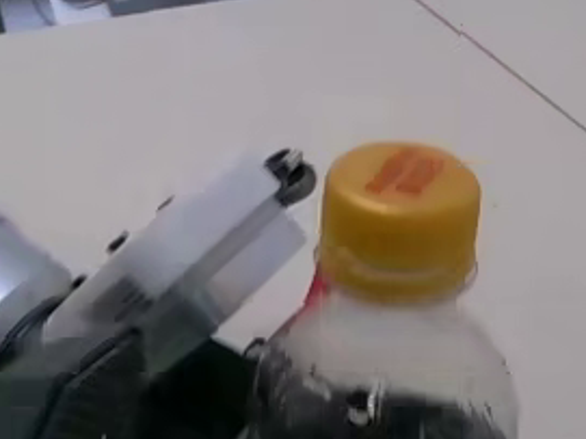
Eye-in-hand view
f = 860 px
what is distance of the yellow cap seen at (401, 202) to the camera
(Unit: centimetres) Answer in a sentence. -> The yellow cap seen at (401, 202) has a depth from the camera of 15.5 cm.
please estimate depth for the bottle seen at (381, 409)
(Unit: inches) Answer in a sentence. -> Measured from the camera, the bottle seen at (381, 409) is 6.8 in away.
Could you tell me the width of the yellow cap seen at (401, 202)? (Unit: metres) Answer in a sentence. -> In reality, the yellow cap seen at (401, 202) is 0.029 m wide.
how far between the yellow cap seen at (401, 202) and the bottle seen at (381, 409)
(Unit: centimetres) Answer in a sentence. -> A string stretched from the yellow cap seen at (401, 202) to the bottle seen at (381, 409) would measure 4.4 cm.
